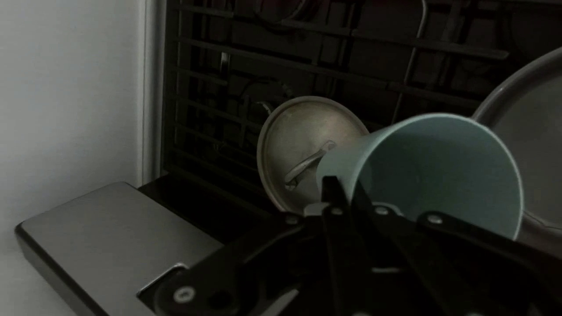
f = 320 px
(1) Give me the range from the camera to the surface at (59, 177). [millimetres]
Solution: 628
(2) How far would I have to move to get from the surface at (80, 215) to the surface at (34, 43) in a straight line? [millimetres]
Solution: 289
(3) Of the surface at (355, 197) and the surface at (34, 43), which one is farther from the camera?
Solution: surface at (34, 43)
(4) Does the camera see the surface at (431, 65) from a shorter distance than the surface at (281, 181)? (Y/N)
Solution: Y
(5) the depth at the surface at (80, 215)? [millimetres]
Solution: 538
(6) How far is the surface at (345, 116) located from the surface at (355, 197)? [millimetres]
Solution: 289
